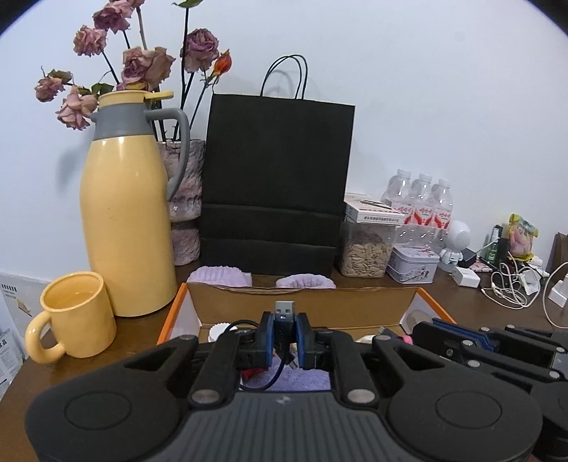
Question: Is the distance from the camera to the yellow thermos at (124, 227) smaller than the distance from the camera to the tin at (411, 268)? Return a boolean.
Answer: True

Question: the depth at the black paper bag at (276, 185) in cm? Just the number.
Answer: 44.6

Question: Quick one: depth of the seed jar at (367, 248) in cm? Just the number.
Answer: 49.3

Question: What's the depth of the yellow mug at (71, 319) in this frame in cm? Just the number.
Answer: 21.9

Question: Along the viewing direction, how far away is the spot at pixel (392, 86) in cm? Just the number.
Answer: 46.8

